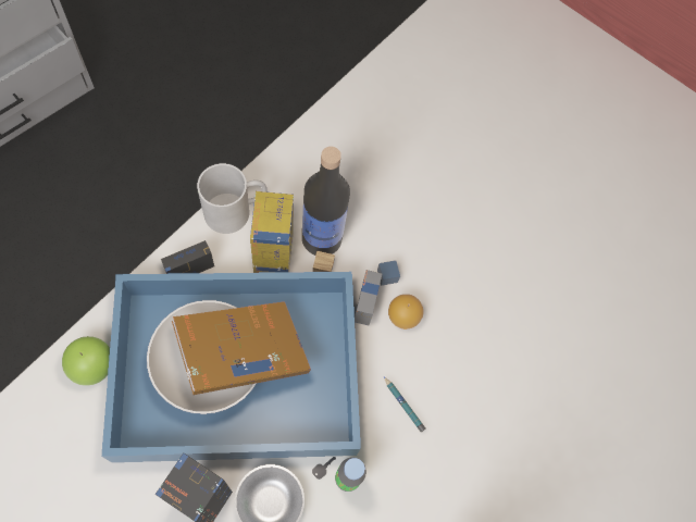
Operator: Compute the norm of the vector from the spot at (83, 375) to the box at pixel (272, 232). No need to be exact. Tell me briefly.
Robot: Estimated: 0.4 m.
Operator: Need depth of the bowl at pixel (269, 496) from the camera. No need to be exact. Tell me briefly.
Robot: Around 1.2 m.
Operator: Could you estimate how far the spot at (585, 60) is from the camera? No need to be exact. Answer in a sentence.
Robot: It's roughly 1.6 m from the lens.
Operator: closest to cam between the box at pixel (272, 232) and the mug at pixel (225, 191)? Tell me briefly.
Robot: Looks like the box.
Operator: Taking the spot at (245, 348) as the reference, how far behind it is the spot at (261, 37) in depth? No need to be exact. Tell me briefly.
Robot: Roughly 1.4 m farther from the camera.
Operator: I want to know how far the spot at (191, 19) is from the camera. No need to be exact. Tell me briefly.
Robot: Roughly 2.6 m.
